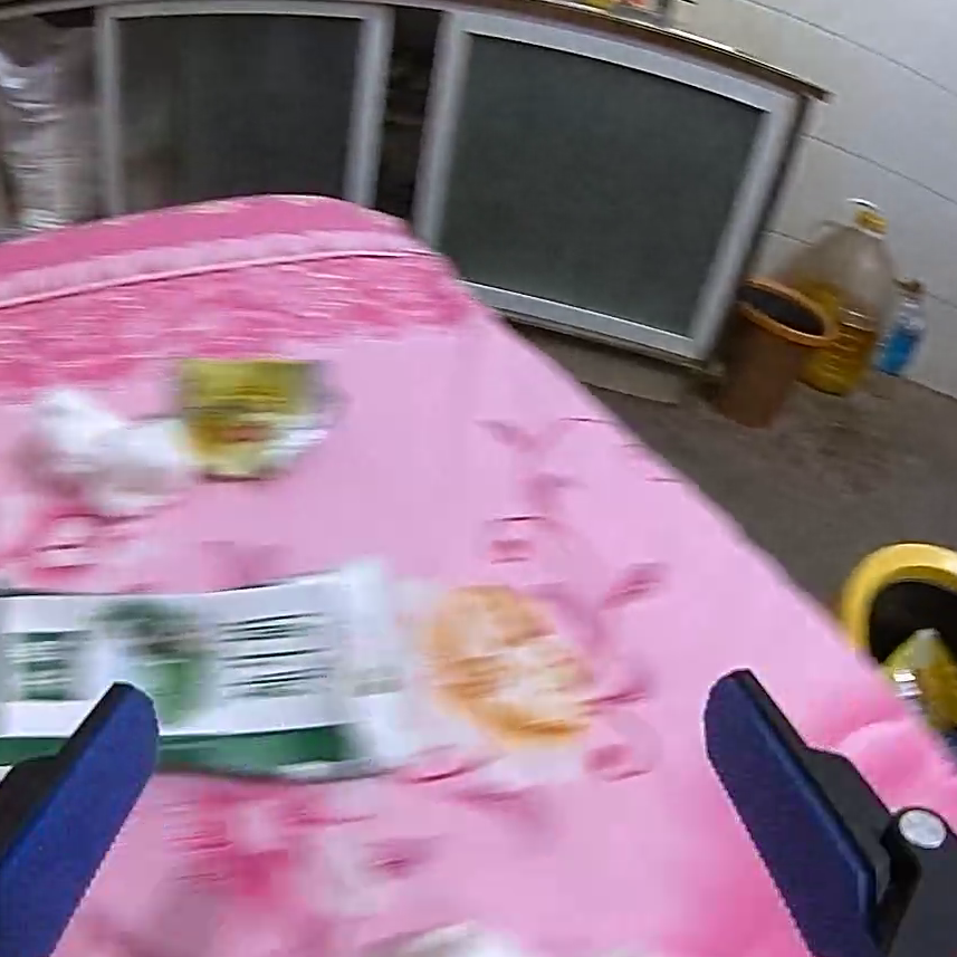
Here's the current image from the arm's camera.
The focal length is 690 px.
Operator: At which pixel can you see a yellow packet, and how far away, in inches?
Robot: (254, 415), 12.8 inches
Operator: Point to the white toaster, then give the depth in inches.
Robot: I'd need a view that shows the white toaster, and this one doesn't.
